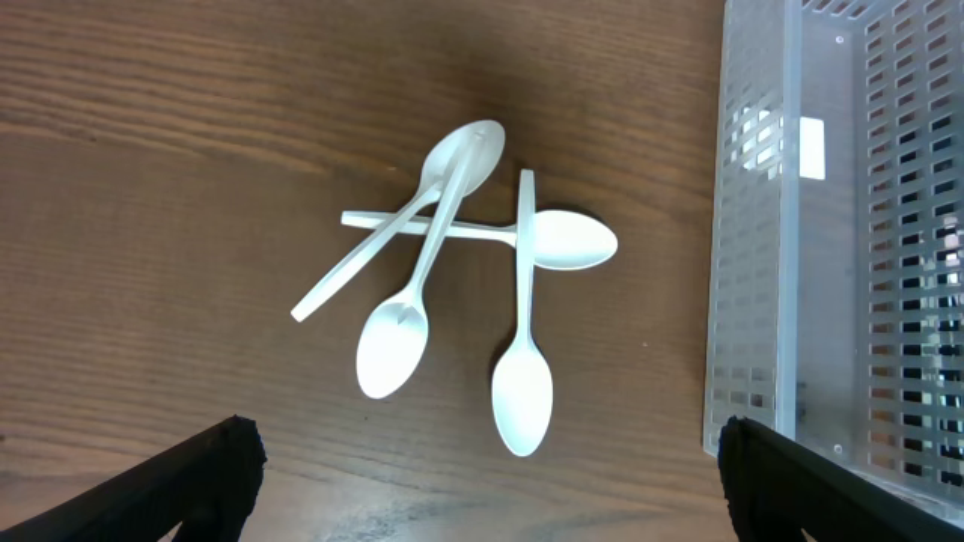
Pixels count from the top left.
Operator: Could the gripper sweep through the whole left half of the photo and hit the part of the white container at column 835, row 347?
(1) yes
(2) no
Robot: 2
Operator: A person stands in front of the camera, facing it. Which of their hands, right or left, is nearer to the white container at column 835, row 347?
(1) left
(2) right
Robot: 1
